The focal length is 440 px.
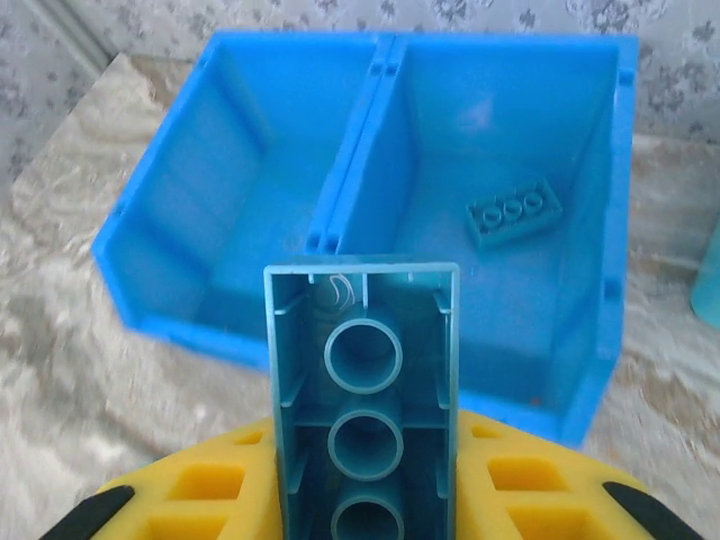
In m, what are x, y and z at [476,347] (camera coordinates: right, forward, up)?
(0.082, 0.312, -0.054)

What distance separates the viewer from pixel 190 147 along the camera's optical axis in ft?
1.106

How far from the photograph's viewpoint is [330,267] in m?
0.072

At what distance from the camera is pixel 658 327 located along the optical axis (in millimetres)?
296

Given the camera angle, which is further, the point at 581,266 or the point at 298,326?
the point at 581,266

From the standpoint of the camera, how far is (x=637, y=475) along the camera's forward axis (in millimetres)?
263

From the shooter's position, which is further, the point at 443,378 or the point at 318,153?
the point at 318,153

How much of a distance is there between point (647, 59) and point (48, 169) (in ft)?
1.947

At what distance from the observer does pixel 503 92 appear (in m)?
0.312

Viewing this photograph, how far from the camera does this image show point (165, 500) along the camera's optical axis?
6.1 cm

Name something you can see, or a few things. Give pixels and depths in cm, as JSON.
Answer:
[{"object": "tray", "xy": [225, 192], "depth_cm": 38.6}]

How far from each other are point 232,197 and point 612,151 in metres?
0.298

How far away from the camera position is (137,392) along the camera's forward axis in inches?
13.86

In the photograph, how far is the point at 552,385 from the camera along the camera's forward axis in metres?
0.270

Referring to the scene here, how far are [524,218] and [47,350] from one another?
42.1 cm

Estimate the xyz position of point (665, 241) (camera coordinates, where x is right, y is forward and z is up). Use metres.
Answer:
(0.224, 0.321, 0.022)

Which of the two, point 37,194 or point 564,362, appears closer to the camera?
point 564,362

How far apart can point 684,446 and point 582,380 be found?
0.405 ft
